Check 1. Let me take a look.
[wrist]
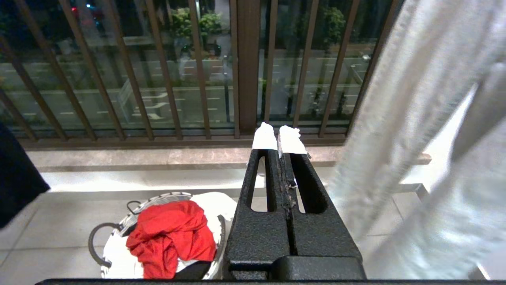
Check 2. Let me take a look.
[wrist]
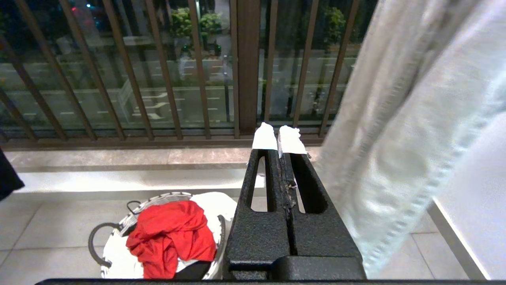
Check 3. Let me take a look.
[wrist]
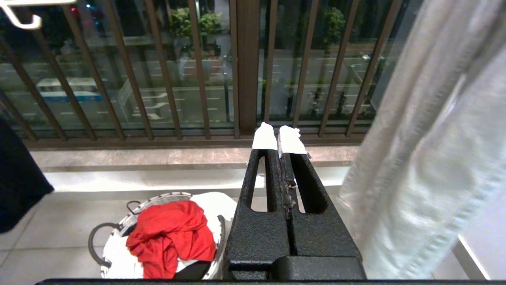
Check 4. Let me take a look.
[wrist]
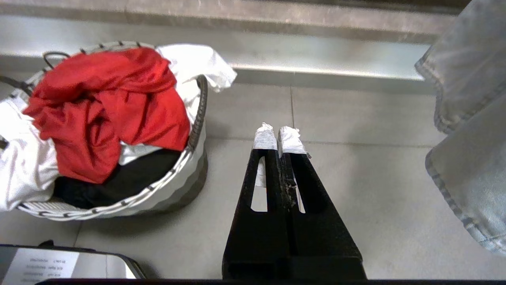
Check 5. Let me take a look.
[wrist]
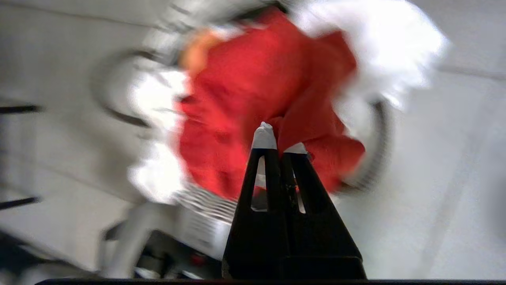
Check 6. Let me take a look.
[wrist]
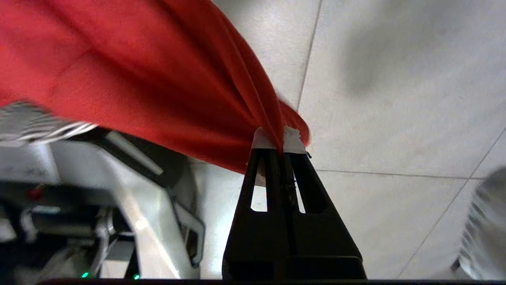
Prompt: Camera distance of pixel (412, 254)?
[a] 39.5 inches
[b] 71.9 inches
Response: [a]

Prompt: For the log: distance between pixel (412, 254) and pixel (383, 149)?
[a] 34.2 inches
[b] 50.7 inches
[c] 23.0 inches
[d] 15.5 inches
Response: [c]

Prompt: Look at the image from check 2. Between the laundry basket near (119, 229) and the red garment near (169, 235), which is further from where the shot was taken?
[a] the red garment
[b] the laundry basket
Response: [b]

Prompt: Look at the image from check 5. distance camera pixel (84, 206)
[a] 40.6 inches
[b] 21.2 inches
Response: [a]

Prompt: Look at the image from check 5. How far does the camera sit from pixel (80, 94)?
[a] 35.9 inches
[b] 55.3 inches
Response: [a]

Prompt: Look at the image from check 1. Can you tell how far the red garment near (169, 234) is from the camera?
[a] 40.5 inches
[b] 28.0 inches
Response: [b]

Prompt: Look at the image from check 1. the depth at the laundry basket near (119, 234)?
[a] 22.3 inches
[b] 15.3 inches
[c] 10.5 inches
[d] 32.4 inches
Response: [d]

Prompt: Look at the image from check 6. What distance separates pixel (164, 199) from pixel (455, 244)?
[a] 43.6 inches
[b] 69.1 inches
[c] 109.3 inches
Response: [a]

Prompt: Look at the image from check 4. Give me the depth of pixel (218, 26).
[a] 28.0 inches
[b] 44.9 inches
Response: [a]

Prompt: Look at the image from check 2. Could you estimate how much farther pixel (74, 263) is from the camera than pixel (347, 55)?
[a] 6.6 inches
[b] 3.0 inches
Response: [a]

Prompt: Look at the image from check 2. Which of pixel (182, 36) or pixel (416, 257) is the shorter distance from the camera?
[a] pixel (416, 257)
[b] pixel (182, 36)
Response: [b]

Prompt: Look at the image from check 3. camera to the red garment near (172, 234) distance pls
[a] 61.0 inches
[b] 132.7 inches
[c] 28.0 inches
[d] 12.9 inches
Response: [c]

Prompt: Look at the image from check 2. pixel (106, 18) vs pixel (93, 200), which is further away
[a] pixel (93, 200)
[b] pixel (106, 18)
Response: [a]

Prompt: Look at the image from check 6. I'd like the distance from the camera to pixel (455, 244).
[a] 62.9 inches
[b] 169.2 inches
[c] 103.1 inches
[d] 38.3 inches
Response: [d]

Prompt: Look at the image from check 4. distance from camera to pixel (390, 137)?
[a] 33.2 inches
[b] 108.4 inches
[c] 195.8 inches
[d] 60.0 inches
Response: [a]

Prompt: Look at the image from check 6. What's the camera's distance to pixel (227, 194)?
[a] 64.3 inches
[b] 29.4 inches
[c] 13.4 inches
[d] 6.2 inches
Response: [b]

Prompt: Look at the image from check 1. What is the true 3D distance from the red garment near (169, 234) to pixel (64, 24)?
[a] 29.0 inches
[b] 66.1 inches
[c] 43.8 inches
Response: [a]

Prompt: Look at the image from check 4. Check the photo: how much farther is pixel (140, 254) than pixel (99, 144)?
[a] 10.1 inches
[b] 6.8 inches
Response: [a]

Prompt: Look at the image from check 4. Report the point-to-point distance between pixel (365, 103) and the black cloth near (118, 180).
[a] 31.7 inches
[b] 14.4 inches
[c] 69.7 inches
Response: [a]

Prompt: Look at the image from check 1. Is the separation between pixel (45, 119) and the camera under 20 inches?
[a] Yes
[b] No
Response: [b]

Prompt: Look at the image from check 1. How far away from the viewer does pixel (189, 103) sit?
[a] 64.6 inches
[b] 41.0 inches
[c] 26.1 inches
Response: [b]

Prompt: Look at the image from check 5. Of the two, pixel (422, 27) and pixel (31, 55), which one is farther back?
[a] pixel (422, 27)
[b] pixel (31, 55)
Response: [b]

